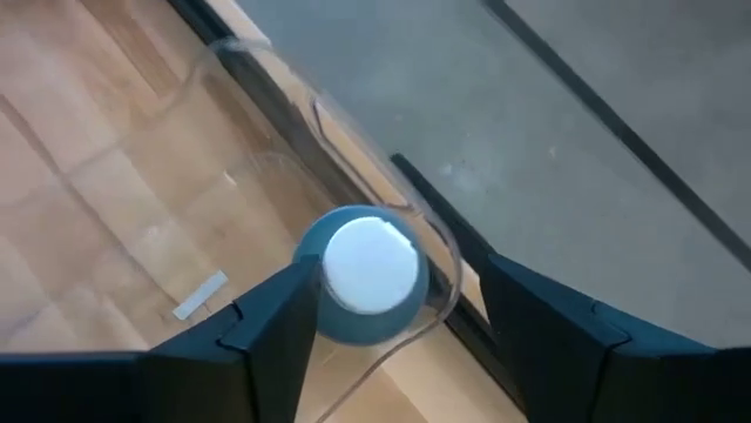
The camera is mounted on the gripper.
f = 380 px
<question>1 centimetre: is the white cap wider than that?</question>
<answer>Yes</answer>
